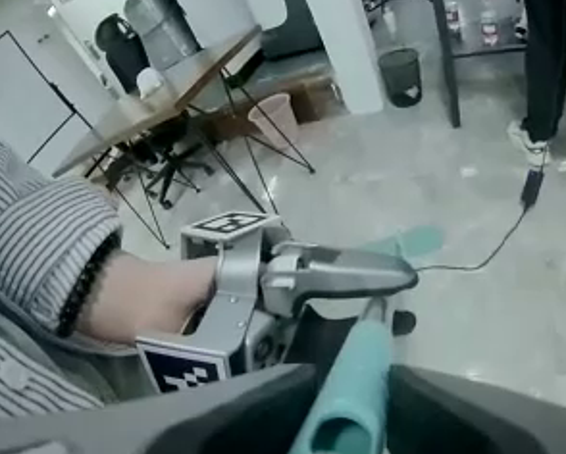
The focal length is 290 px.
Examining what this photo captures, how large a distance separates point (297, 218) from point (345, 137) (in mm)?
579

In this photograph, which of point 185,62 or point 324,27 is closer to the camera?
point 185,62

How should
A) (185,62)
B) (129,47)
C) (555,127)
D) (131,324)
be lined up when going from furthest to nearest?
(129,47)
(185,62)
(555,127)
(131,324)

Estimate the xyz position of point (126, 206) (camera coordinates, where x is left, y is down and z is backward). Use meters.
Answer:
(1.348, -0.167, -2.448)

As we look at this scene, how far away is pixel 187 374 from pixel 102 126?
4.316 ft

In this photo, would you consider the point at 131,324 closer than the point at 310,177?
Yes

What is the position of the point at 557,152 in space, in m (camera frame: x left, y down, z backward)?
(-1.103, -0.314, -0.833)

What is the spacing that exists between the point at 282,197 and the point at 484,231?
97.0cm

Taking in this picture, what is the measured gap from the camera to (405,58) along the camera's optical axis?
4.370ft

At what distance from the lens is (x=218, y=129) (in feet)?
7.037

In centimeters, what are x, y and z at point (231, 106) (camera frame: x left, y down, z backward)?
(36.7, -81.1, -193.0)

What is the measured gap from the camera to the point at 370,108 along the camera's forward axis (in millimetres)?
1594

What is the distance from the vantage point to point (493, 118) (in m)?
1.111

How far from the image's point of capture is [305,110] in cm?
177.5

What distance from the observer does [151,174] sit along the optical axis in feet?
7.812

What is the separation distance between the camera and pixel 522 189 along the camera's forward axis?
78.5 cm

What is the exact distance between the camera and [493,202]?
88.3 cm

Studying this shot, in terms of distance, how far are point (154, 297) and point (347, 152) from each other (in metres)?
1.409

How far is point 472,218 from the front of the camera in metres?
0.898

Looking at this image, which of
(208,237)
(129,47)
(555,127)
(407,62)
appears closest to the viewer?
(208,237)

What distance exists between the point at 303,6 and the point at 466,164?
4.739ft

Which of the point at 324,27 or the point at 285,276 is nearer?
the point at 285,276

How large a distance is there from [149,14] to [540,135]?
11.263 feet
